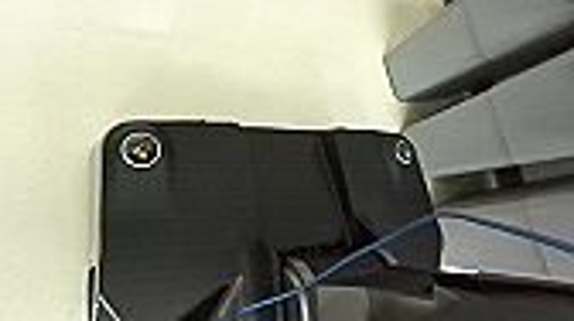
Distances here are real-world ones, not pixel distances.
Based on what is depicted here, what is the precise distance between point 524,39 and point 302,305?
92.5 centimetres

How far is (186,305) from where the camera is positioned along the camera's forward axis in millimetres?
430

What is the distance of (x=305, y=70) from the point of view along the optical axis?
101.9 centimetres

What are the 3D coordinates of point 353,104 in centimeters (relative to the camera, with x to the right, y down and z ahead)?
(23.3, -19.7, 108.1)

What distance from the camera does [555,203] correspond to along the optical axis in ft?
2.54

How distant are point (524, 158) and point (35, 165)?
116.2 centimetres

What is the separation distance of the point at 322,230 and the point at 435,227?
10.99 inches

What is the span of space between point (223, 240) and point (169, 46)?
60.0cm

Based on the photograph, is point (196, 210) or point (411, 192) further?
point (411, 192)

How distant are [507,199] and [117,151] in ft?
3.29

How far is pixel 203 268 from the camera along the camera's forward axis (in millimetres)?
451

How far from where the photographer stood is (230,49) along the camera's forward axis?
91.4 cm

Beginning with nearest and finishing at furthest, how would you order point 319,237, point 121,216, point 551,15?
1. point 121,216
2. point 319,237
3. point 551,15

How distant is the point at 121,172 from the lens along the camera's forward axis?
0.45 m

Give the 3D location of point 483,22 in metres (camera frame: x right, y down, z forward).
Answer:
(0.560, -0.395, 0.882)

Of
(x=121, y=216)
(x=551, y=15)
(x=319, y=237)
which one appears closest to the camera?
(x=121, y=216)

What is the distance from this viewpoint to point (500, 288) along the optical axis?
26.1 cm

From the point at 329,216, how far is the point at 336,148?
0.14 meters

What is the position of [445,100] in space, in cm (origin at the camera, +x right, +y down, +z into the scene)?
(66.1, -25.0, 129.0)

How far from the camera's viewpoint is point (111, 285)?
40.9 cm

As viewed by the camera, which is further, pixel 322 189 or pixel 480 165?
pixel 480 165

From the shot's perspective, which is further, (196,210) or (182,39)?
(182,39)

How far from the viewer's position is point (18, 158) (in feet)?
2.08
